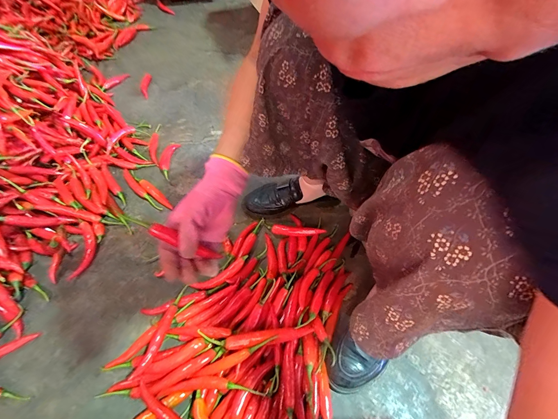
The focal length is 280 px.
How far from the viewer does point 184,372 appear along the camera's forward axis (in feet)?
1.49

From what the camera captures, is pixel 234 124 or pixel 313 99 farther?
pixel 234 124

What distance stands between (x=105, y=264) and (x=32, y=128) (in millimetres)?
347

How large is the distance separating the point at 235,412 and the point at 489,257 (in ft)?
1.38

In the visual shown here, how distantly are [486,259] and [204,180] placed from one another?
331 millimetres

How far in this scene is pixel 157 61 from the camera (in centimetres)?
106.3

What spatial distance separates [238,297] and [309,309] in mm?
134

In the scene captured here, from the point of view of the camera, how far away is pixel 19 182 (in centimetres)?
60.8

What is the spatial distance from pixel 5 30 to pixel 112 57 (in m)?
0.32

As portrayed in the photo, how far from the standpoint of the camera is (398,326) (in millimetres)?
213

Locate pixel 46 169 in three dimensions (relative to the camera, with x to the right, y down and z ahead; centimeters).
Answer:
(-53.5, -9.1, 65.9)

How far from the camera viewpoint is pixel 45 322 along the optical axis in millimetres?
515

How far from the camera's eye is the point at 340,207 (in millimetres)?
699

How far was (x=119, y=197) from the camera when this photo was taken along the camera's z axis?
67.3cm

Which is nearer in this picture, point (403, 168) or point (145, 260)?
point (403, 168)

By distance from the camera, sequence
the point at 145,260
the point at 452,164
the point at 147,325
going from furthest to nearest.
the point at 145,260 > the point at 147,325 > the point at 452,164

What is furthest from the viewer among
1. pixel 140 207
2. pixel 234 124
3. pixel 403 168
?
pixel 140 207

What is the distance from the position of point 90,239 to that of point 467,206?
0.67 m

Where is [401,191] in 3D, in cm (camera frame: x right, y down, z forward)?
(8.7, -1.2, 20.1)

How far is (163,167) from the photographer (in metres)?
0.73

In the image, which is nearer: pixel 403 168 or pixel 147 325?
pixel 403 168

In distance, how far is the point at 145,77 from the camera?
3.137 ft

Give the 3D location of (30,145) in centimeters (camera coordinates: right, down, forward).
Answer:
(-55.2, -14.2, 63.5)
